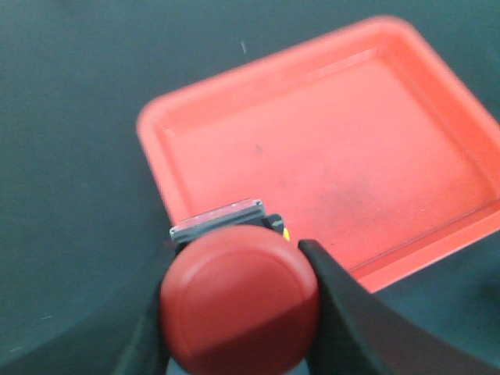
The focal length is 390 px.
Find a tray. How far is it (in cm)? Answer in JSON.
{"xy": [349, 129], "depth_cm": 42.8}
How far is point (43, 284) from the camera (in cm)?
36.9
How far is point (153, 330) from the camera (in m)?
0.084
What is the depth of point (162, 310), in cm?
8.9
